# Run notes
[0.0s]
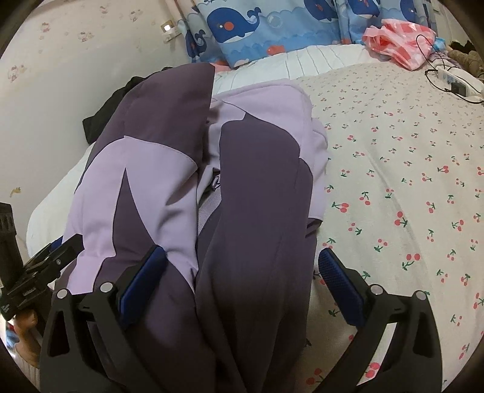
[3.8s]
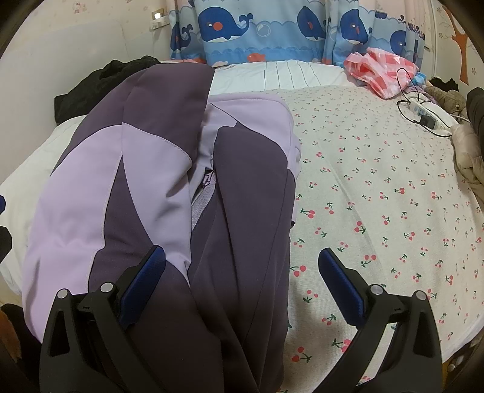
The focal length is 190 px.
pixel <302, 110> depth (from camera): 41.0 cm
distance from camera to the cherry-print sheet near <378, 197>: 20.5 cm
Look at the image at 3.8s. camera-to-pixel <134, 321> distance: 6.4 cm
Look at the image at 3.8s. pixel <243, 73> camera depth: 68.4 cm
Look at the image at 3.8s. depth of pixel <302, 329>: 12.1 cm
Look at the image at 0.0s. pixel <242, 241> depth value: 9.5 cm
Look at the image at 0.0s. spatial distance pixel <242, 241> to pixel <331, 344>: 10.0 cm
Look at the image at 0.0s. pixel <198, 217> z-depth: 14.2 cm
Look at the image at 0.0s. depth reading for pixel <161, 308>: 7.9 cm
